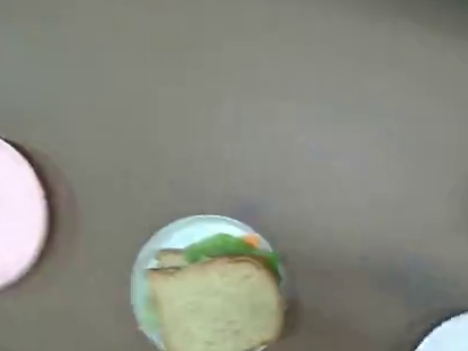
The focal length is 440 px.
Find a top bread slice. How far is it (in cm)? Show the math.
Pixel: (219, 307)
Endpoints: (159, 320), (279, 292)
Apparent size = √((279 - 159)² + (320 - 292)²) = 123 px
Physical size ≈ 13.4 cm
Depth = focal length × physical size / apparent size = 440 × 13.4 / 123 = 47.9 cm
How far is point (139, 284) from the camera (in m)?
0.529
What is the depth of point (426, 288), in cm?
52.3
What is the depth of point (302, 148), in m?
0.517
